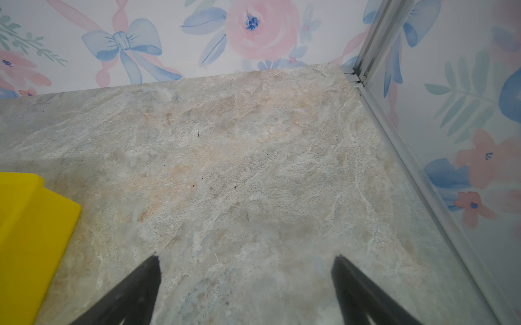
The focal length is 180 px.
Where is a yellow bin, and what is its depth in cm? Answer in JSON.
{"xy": [38, 215], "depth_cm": 20.2}
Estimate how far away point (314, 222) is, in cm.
23.9
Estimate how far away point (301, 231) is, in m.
0.23
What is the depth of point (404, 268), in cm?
20.9
